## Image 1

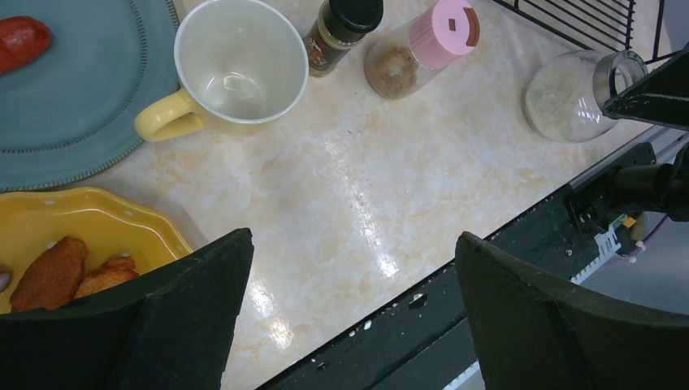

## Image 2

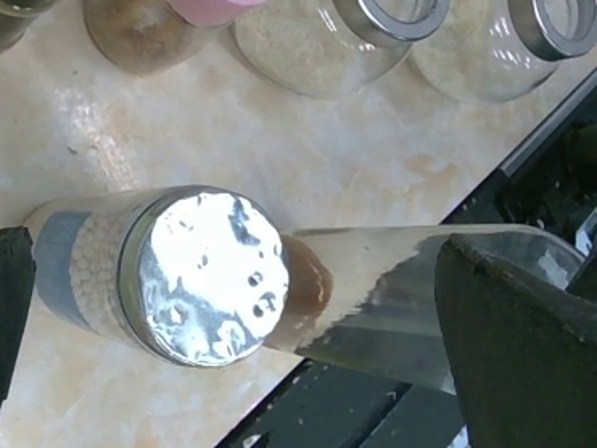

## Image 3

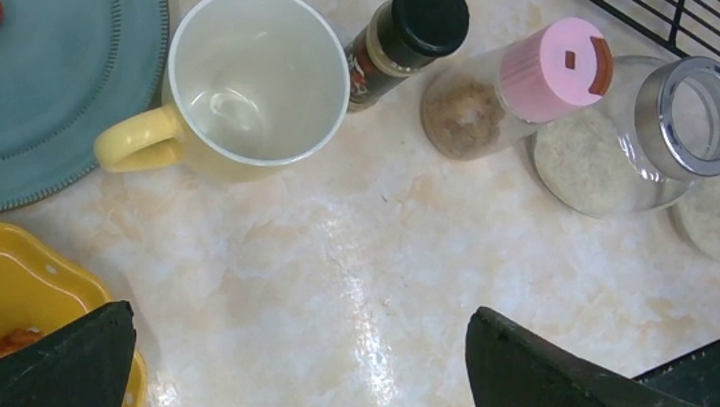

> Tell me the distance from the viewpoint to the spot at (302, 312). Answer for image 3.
about 35 centimeters
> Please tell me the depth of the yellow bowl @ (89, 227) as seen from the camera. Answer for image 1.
about 26 centimeters
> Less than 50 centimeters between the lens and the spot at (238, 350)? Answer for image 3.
yes
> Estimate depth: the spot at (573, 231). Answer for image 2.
about 56 centimeters
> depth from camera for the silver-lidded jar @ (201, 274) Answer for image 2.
about 22 centimeters
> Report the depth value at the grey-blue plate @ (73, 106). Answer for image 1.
about 26 centimeters
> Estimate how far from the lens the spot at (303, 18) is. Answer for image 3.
about 27 centimeters
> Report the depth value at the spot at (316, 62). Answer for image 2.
about 36 centimeters
